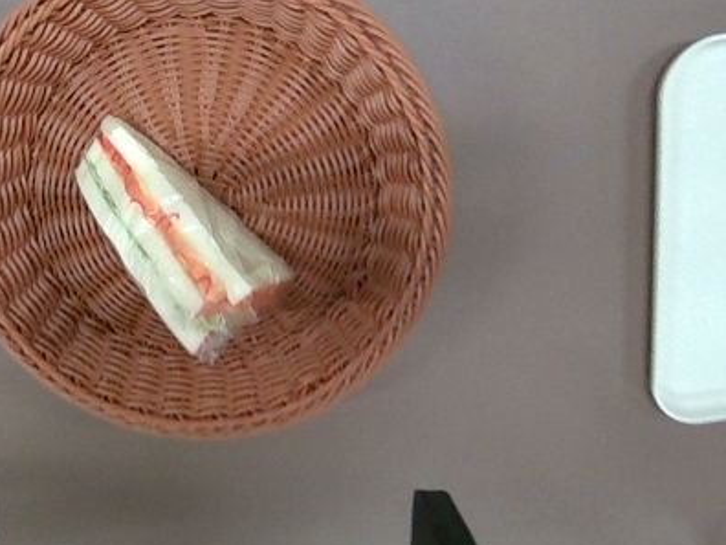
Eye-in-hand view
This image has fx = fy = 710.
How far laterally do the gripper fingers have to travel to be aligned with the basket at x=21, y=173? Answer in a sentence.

In the left-right direction, the basket at x=21, y=173 is displaced from the claw by 13.6 centimeters to the left.

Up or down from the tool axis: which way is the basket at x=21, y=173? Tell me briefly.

You'd move up.

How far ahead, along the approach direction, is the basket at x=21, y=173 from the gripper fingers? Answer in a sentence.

In the pointing direction, the distance still to close between the jaws and the basket at x=21, y=173 is 29.5 centimeters.

